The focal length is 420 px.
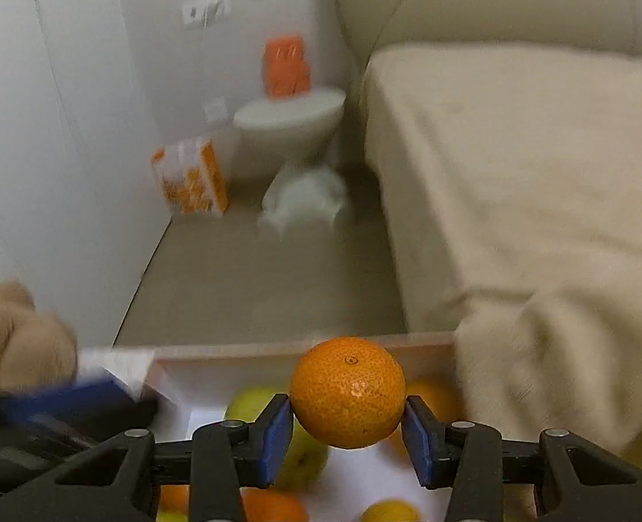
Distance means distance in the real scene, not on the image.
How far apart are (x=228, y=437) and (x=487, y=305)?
0.296 m

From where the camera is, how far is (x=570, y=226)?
349 millimetres

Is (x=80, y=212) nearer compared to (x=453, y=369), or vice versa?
(x=453, y=369)

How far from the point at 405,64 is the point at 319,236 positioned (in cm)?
62.4

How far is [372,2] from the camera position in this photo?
1059 mm

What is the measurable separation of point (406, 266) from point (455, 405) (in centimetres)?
53.3

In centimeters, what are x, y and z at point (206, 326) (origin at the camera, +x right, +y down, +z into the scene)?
(-31.9, 17.7, 115.8)

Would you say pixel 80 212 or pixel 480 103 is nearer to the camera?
pixel 480 103

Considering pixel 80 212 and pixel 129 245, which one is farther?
pixel 129 245

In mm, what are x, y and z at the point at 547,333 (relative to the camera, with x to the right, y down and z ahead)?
(100, 31, 170)

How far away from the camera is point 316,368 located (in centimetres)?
13.0

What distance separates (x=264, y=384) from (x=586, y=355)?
0.190 metres

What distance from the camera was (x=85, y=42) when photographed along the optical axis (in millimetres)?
1033

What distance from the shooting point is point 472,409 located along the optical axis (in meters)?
0.184

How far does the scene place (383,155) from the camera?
0.945m

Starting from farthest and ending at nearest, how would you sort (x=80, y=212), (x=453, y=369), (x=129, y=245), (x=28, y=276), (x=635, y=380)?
(x=129, y=245) → (x=80, y=212) → (x=28, y=276) → (x=453, y=369) → (x=635, y=380)

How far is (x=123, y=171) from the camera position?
1.281 metres

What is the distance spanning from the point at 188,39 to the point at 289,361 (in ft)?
4.696

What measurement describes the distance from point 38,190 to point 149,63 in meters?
0.740

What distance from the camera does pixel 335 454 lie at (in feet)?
0.844

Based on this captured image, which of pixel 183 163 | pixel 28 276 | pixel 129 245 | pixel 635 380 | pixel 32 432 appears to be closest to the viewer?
pixel 32 432

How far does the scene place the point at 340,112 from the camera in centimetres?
124.4

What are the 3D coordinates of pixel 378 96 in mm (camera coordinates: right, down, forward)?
(126, -374, 921)
